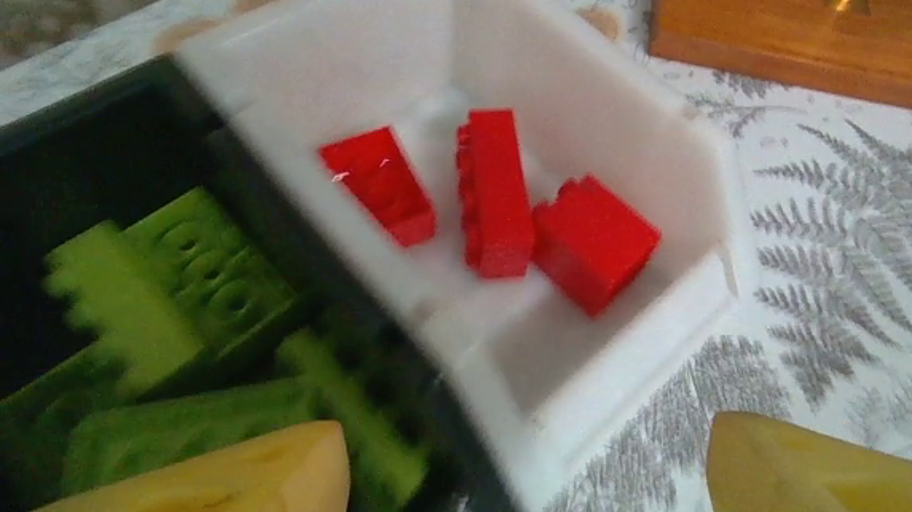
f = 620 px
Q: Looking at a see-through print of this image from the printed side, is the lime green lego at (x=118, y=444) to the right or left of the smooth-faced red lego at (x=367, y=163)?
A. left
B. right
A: A. left
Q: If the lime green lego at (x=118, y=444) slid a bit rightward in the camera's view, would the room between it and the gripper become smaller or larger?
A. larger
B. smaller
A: B. smaller
